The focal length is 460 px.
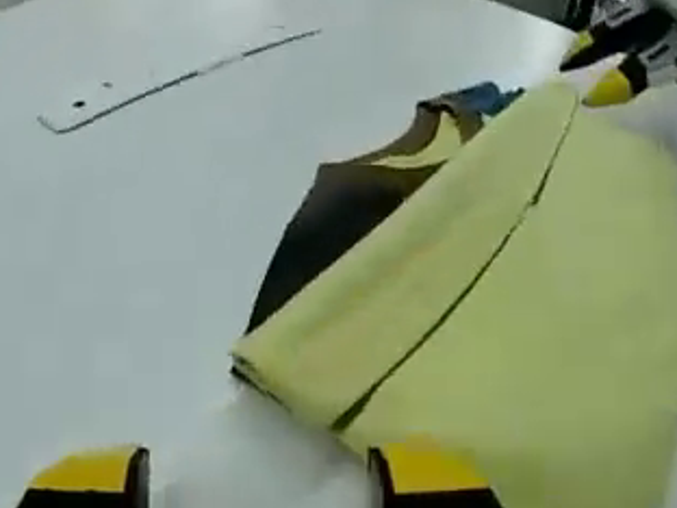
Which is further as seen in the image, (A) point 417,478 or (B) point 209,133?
(B) point 209,133

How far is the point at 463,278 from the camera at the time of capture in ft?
0.635

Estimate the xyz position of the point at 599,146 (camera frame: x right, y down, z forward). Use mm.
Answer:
(203, -80, 302)

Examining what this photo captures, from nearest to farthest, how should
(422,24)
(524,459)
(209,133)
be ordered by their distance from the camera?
(524,459) → (209,133) → (422,24)

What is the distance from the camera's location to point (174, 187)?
22.8cm

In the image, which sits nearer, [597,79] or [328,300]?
[328,300]

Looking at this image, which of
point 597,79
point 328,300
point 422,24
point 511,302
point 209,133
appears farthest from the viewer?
point 422,24

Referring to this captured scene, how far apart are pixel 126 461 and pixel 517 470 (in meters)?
0.121

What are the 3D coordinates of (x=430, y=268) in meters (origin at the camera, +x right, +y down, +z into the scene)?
(0.039, 0.006, 0.192)

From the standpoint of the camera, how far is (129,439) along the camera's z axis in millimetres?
132

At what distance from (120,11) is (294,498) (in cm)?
58.8

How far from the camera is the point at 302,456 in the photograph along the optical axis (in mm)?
138

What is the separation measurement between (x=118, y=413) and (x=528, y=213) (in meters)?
0.218

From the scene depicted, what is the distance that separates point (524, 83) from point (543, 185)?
0.605 feet

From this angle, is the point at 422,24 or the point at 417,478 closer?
the point at 417,478

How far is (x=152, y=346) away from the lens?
16.0 cm

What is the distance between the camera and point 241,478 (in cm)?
13.0

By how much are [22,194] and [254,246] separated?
146 mm

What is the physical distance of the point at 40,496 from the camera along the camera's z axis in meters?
0.072

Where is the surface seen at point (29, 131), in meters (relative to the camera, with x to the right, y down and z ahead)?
(-0.217, -0.091, 0.265)

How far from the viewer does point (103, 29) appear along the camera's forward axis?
1.407 feet

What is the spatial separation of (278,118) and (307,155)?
0.156ft

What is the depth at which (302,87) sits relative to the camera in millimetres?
326
